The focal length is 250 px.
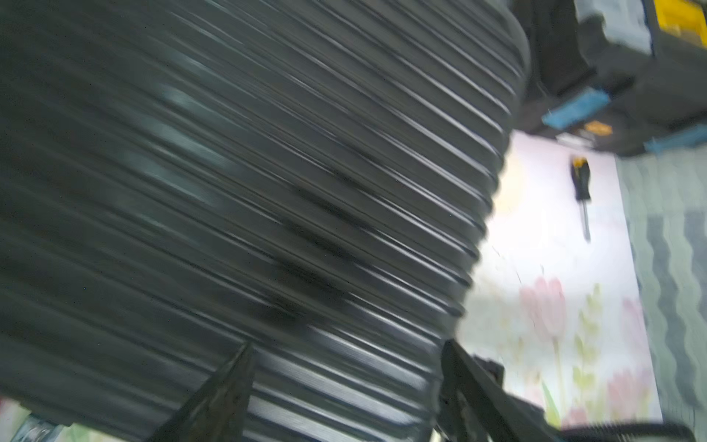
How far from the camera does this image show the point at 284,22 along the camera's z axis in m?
0.151

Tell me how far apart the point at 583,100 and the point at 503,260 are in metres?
0.291

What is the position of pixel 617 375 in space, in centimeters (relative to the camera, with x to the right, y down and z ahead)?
(49.1, 27.3, 45.3)

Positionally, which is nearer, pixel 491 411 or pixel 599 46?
pixel 491 411

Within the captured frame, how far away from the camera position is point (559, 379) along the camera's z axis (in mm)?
421

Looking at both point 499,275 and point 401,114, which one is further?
point 499,275

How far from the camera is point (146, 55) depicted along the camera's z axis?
0.479ft

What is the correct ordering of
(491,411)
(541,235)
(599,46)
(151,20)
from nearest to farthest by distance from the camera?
1. (491,411)
2. (151,20)
3. (599,46)
4. (541,235)

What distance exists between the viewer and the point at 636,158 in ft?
1.831

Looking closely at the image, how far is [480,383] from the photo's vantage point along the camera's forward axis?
0.231ft

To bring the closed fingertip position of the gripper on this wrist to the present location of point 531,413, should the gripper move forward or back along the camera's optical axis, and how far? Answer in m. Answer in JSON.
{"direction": "forward", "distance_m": 0.064}

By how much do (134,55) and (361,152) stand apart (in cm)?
14.4

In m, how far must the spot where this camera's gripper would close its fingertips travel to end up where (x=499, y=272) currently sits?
0.423

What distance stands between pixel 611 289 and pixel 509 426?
644 millimetres

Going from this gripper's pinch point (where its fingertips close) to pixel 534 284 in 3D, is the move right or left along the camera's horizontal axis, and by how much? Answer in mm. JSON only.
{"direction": "right", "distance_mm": 329}

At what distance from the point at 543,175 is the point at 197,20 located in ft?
1.919

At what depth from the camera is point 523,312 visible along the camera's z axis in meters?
0.427

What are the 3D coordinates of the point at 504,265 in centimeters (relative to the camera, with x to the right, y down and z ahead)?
(26.9, 8.0, 43.2)

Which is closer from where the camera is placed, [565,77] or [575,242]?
[565,77]

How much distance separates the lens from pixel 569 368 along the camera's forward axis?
430 millimetres

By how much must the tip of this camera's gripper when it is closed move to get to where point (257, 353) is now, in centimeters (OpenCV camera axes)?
(-6.8, 4.4, 8.6)

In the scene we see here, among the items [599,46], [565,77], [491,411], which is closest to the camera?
[491,411]

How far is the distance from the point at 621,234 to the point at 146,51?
2.598 feet

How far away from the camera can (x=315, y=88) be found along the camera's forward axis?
0.151 meters

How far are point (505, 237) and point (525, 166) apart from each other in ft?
0.478

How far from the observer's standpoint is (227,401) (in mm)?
75

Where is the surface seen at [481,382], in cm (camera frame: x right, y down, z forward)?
(3.8, 4.5, 7.1)
